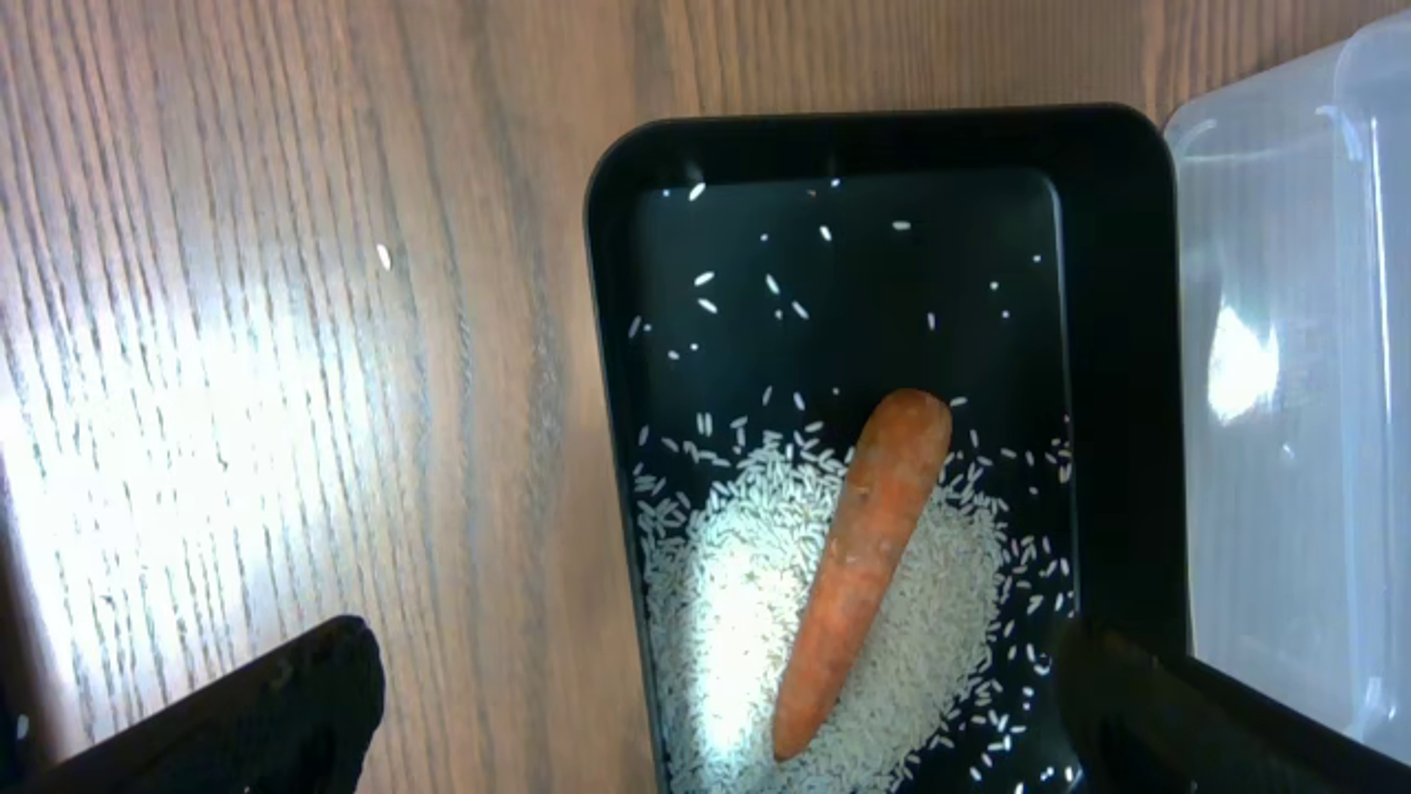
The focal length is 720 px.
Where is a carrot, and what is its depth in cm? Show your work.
Position in the image: (905, 444)
Opposite edges: (818, 564), (885, 588)
Apparent size = sqrt((885 - 818)^2 + (588 - 564)^2) = 71 px
True size: about 2.2 cm
Depth = focal length * true size / apparent size = 720 * 2.2 / 71 = 22.3 cm
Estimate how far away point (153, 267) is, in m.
0.193
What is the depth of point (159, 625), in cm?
20.1
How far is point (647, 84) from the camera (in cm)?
22.3
